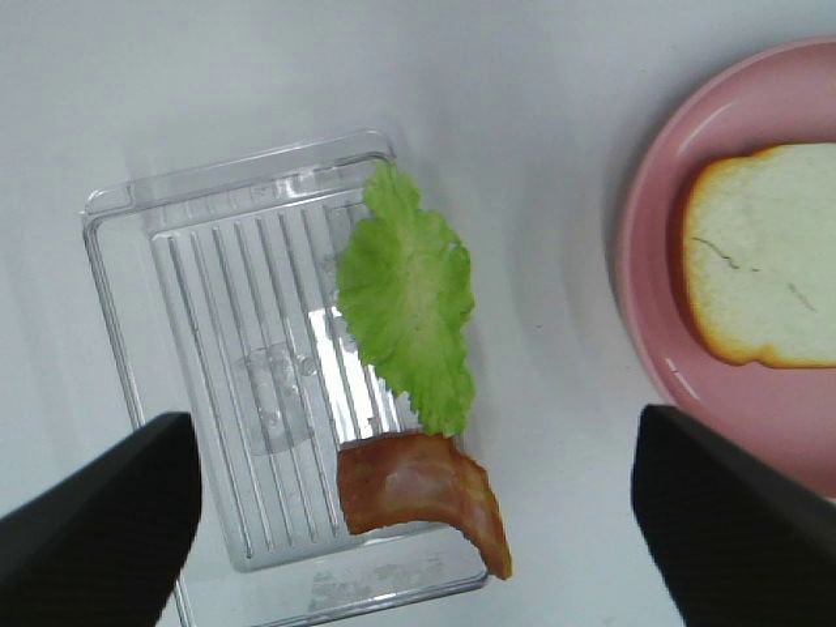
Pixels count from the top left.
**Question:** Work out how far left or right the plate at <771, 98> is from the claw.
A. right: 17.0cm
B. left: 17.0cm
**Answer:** A

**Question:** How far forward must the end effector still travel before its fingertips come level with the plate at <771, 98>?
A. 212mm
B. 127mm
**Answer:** A

